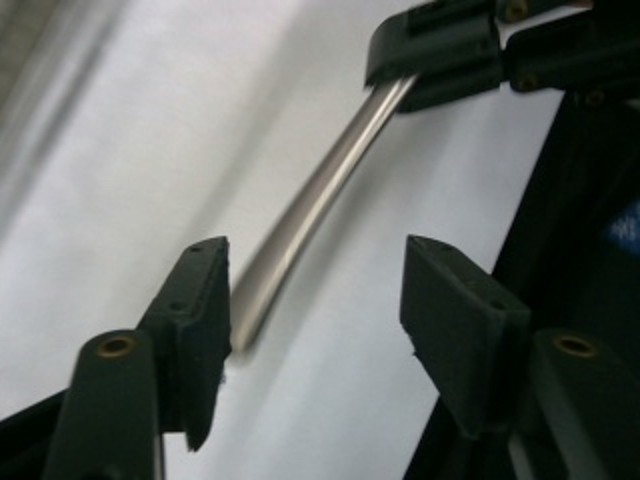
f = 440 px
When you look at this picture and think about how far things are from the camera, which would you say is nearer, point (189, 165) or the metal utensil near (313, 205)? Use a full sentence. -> Weighing point (189, 165) against the metal utensil near (313, 205) for camera distance, the nearer is the metal utensil near (313, 205).
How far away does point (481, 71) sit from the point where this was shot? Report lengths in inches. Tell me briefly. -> The camera is separated from point (481, 71) by 5.6in.
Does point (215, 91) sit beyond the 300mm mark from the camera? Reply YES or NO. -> NO
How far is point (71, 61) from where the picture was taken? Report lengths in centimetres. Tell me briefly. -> The estimated depth of point (71, 61) from the camera is 19.0cm.
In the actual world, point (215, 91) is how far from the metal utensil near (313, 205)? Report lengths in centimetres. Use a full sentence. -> The direct distance between point (215, 91) and the metal utensil near (313, 205) works out to 9.8cm.
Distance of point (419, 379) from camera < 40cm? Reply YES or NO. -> YES
